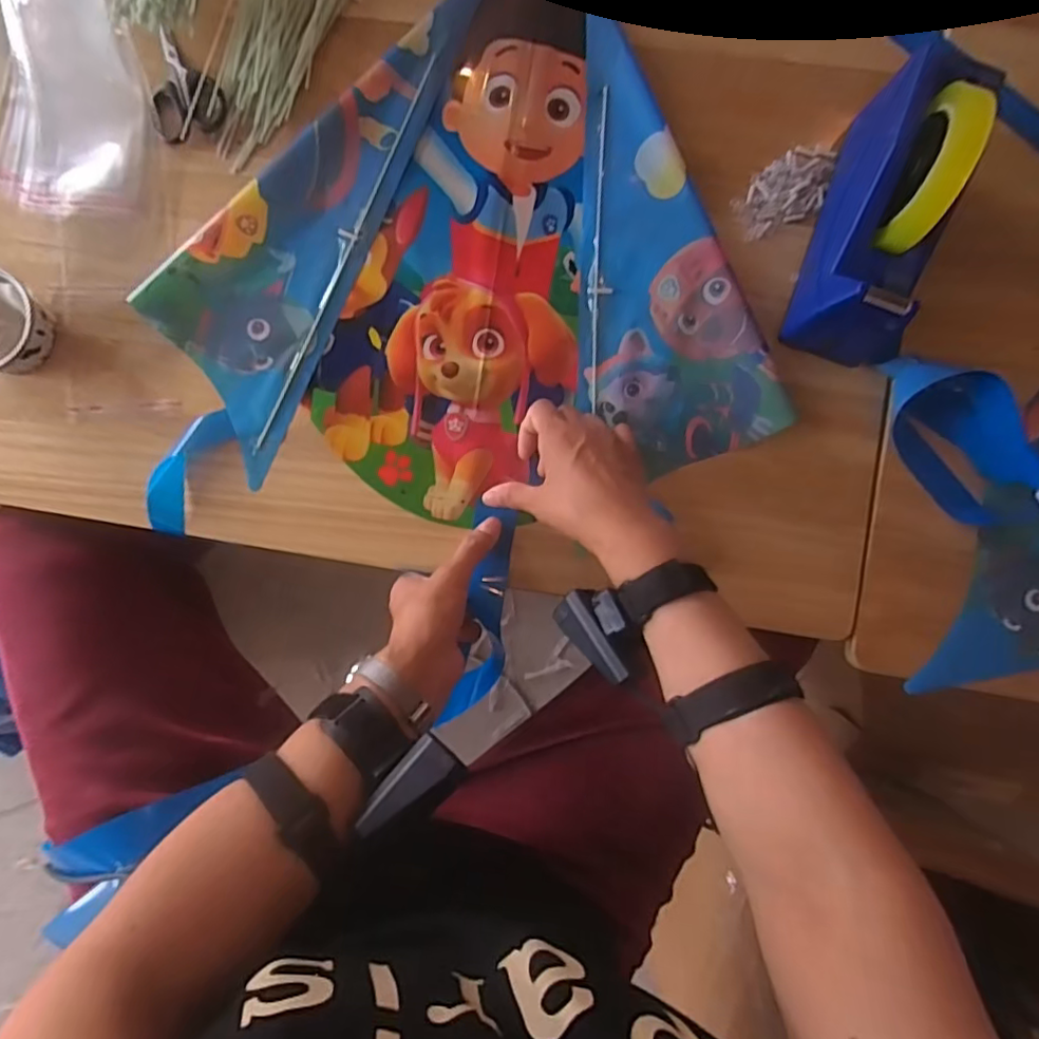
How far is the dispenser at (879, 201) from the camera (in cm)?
47.2
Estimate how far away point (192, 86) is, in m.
0.522
